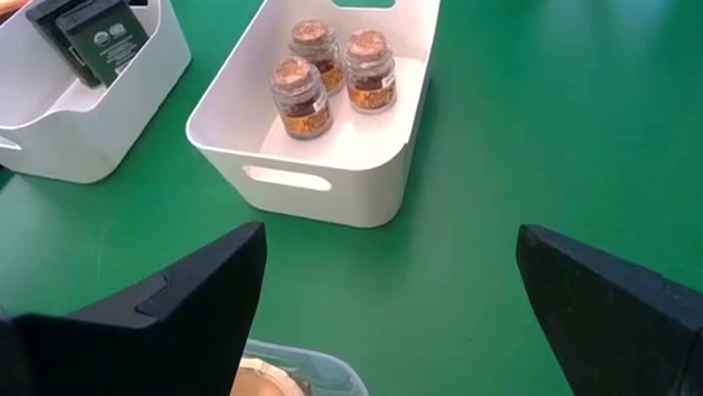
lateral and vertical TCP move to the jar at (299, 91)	left 4.4 cm, up 0.7 cm
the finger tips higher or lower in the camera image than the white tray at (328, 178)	lower
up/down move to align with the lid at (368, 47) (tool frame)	up 3.7 cm
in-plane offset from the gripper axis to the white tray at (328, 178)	left 2.0 cm, down 3.0 cm
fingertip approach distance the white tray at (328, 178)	12.6 cm
